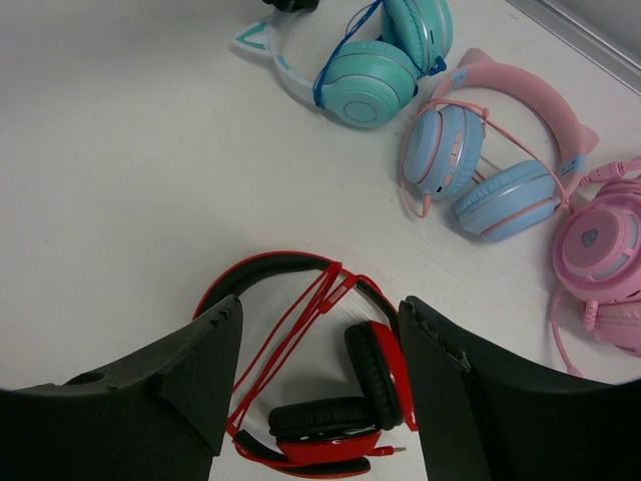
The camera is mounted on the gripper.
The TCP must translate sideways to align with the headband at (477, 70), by 16.1cm right.
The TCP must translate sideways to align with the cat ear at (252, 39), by 7.1cm left.
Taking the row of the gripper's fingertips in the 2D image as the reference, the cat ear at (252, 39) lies above it.
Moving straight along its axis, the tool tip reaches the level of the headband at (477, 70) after 31.8cm.
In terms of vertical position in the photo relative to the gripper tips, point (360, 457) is further down.
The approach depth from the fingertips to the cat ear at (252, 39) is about 35.1cm.
